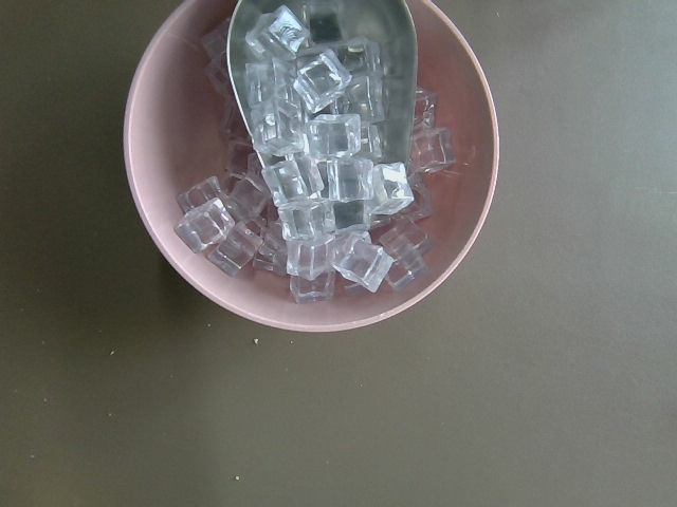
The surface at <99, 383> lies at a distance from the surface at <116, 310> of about 2.1 inches.
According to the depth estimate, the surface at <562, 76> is 15.0 inches from the camera.
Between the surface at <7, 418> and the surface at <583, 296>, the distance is 16.9 inches.
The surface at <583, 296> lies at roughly 15.2 inches from the camera.
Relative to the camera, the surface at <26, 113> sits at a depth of 13.0 inches.
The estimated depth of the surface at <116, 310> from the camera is 13.4 inches.
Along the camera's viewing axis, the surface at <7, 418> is 13.0 inches out.
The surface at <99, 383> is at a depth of 13.4 inches.
